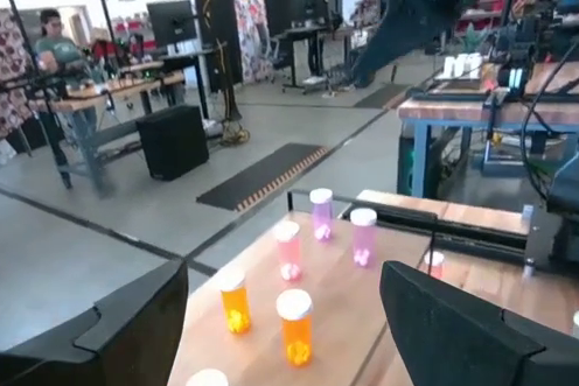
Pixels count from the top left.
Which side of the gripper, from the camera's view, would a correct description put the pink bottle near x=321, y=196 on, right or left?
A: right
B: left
A
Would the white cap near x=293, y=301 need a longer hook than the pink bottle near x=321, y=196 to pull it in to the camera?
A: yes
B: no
B
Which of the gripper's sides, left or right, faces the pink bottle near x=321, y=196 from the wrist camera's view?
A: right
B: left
A
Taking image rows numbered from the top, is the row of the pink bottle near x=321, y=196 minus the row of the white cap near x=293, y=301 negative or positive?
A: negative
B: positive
A
